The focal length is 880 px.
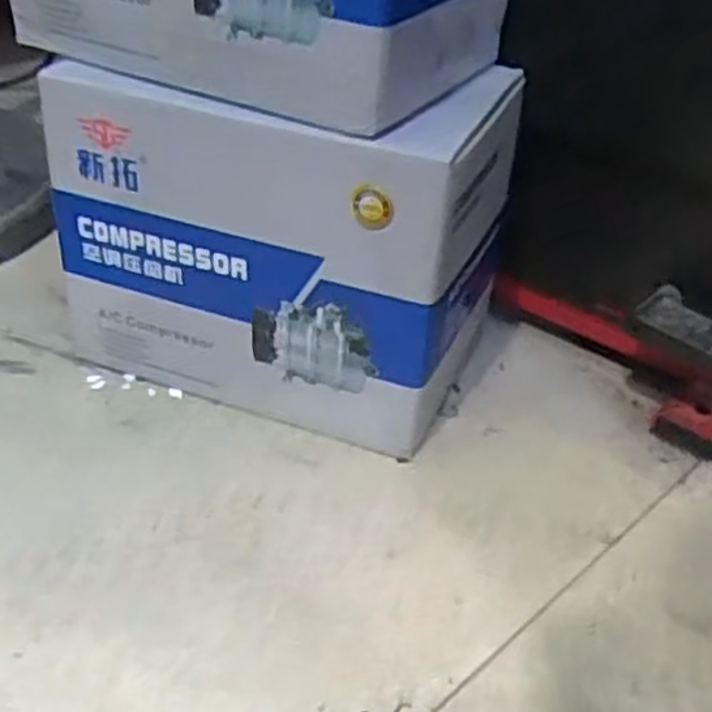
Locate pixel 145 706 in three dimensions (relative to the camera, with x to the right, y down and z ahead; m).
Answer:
(-0.104, 0.174, 0.441)

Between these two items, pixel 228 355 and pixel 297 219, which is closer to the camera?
pixel 297 219

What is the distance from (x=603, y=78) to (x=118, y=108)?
35.4cm

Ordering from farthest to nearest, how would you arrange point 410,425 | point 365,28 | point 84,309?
point 84,309
point 410,425
point 365,28

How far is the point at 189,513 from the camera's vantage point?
54.8cm

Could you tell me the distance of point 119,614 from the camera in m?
0.484

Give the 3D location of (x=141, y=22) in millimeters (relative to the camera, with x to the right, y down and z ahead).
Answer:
(-128, -198, 523)

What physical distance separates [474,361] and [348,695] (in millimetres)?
319

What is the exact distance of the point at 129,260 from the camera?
601mm

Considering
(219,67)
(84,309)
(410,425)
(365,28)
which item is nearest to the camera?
(365,28)

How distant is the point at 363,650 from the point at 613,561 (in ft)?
0.560

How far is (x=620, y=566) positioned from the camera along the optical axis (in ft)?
1.766

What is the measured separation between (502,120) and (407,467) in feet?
0.774

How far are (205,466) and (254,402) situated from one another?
6.4 centimetres

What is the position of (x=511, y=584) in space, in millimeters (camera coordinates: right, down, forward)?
(91, 134, 520)

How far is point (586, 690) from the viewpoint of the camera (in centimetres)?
46.5

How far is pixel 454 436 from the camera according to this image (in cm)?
63.3

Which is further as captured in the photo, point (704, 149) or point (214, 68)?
point (704, 149)

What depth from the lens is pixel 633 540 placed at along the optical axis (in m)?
0.558

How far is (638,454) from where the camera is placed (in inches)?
24.81

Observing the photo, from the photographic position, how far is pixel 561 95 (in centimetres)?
66.0

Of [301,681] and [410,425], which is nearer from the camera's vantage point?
[301,681]

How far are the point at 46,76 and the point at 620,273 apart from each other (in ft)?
1.485
